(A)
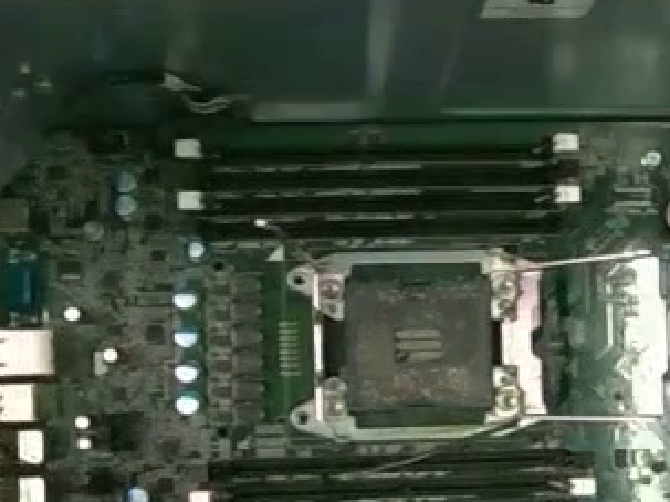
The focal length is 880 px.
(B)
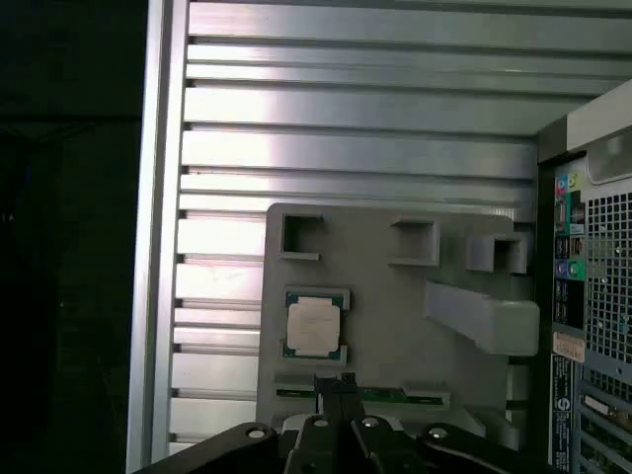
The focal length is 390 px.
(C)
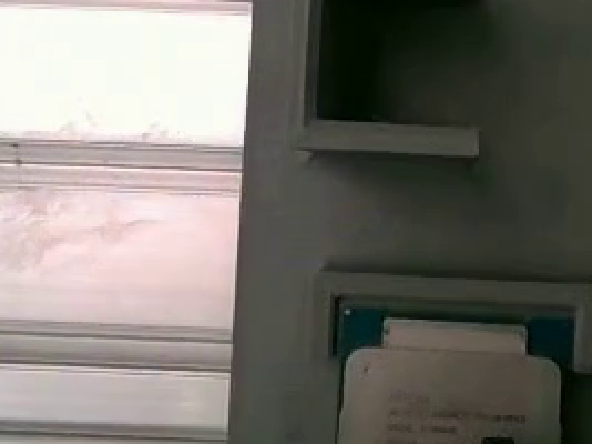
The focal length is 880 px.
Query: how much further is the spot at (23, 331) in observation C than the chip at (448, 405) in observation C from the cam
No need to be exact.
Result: 4 cm
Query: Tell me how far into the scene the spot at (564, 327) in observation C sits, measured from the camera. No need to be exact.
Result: 17 cm
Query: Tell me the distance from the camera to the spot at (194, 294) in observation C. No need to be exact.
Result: 20 cm
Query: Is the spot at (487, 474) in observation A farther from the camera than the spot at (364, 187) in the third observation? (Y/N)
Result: Y
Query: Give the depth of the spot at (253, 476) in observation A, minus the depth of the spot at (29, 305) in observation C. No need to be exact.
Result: 14 cm
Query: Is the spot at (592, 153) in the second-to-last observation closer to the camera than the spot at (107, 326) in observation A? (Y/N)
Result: Y
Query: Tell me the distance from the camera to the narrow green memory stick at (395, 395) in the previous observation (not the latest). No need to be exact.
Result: 33 cm
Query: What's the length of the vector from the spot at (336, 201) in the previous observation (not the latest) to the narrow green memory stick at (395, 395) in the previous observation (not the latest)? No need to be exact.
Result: 17 cm
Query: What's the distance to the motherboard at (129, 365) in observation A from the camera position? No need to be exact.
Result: 35 cm
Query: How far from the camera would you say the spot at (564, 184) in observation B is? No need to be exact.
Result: 32 cm
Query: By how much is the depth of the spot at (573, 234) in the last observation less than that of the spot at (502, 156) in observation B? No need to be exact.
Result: 17 cm
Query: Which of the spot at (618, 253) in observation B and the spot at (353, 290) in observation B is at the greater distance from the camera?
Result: the spot at (353, 290) in observation B
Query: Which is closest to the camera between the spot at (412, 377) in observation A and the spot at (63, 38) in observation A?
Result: the spot at (63, 38) in observation A
